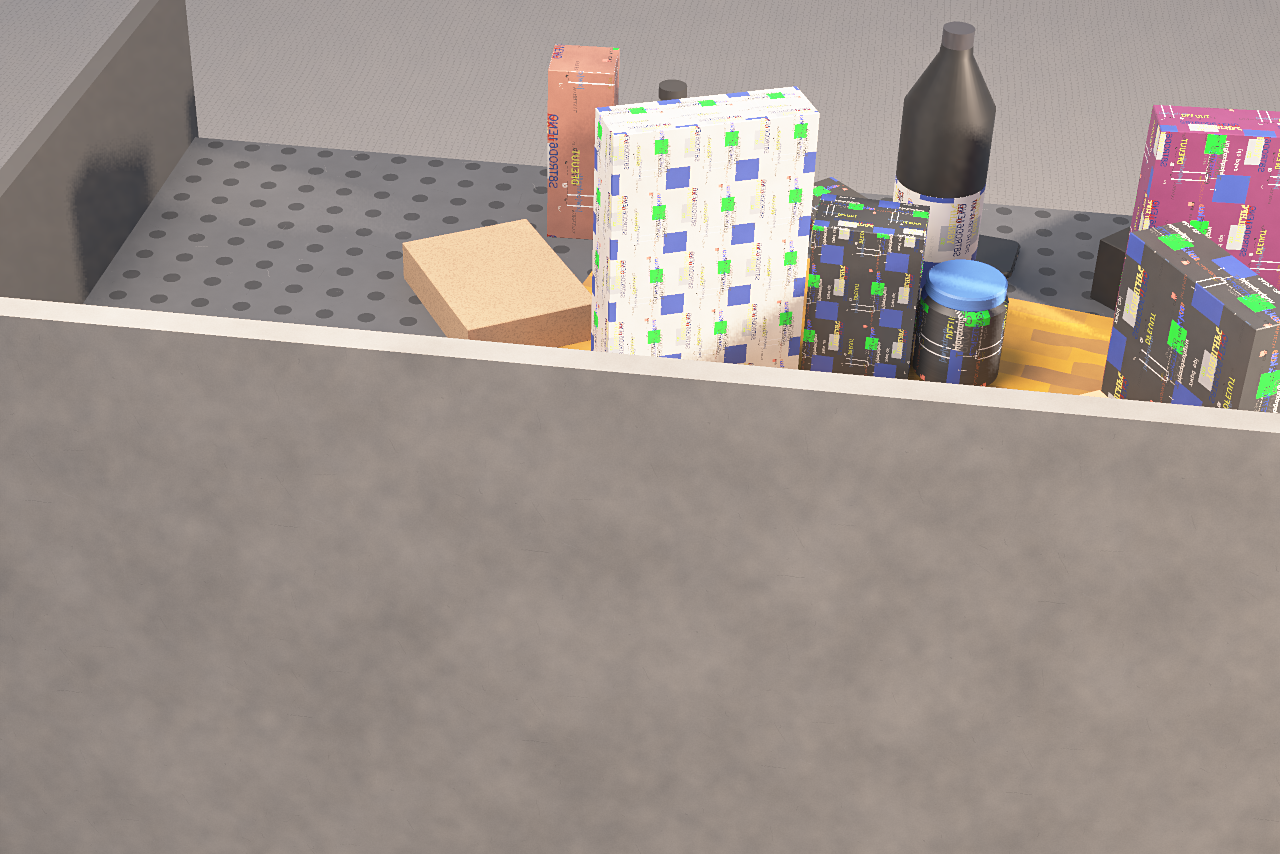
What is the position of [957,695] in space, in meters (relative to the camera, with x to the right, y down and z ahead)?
(0.196, 0.166, 1.291)

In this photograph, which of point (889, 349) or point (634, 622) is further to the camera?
point (889, 349)

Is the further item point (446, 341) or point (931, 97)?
point (931, 97)

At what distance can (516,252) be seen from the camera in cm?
212.3

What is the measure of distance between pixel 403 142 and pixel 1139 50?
1.524m

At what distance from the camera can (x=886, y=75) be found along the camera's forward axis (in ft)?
13.443

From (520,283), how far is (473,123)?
1.856 m

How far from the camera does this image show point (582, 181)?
7.209ft

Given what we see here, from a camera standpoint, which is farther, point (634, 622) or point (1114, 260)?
point (1114, 260)

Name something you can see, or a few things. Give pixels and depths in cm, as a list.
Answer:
- jar (961,323): 195.9 cm
- box (703,227): 189.5 cm

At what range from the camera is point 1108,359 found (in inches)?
74.57

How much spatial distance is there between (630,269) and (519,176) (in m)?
0.493

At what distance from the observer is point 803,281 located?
1.961 meters

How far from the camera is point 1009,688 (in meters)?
1.283

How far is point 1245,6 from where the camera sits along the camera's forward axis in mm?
4438

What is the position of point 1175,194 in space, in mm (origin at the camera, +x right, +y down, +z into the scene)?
(476, -206, 1858)

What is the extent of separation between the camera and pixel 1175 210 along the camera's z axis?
6.125 ft

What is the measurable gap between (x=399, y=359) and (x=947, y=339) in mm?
883
